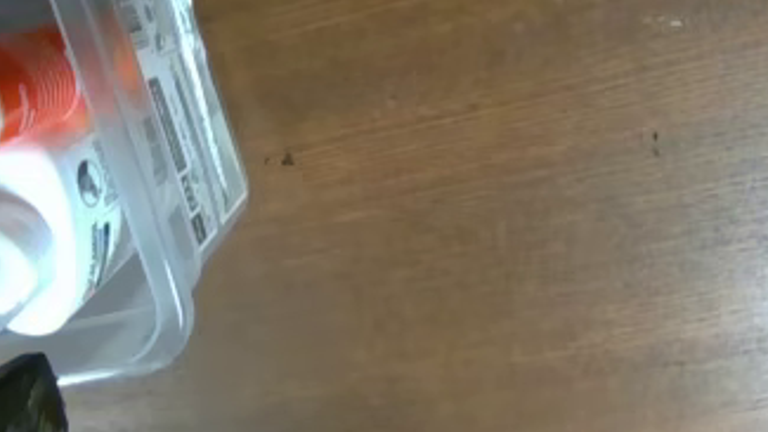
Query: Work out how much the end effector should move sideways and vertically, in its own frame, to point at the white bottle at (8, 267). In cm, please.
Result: The gripper should go 10.5cm to the left and 4.7cm down.
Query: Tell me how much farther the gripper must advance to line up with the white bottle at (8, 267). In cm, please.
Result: Around 9.1cm forward.
